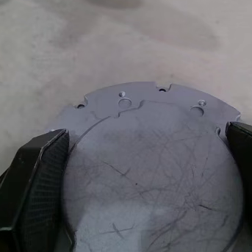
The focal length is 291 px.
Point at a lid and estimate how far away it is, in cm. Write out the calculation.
Pixel: (148, 190)
Edges: (63, 190), (241, 183)
Size in pixels = √((241 - 63)² + (190 - 183)²) = 178 px
Real size ≈ 5.5 cm
Distance = focal length · real size / size in pixels = 291 · 5.5 / 178 = 9.0 cm
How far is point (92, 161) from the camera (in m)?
0.094
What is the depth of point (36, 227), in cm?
6.7
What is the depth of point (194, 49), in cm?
15.4
